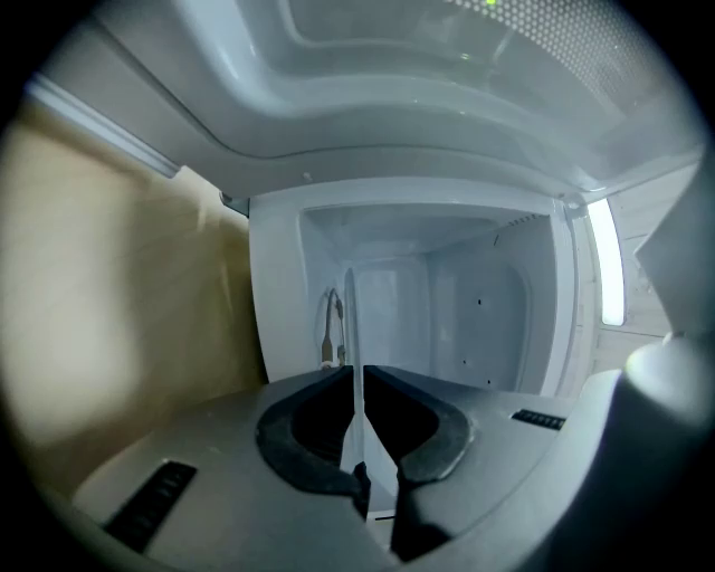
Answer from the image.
the point at column 392, row 361 range from camera ... 361 mm
viewer distance to the point at column 266, row 330 ... 101 mm
more distant of the point at column 419, row 369 / the point at column 487, row 198 ... The point at column 419, row 369
the point at column 400, row 275 camera depth ... 356 mm
the point at column 375, row 306 observed depth ... 360 mm
estimated depth of the point at column 396, row 362 ... 361 mm
